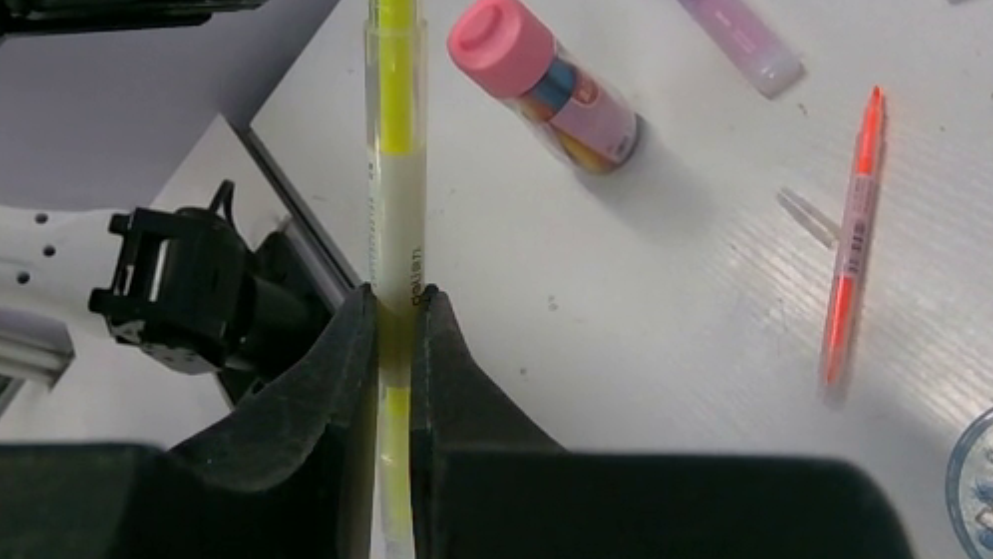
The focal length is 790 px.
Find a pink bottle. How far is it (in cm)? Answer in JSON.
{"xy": [503, 46], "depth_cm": 35.5}
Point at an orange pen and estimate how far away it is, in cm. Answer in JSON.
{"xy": [862, 194], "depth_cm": 33.9}
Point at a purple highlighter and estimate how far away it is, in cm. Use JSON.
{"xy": [716, 6], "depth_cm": 41.9}
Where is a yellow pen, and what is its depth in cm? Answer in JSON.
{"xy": [397, 26], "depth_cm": 11.8}
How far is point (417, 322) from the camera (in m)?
0.128
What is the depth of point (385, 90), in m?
0.121
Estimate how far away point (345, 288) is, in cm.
54.9
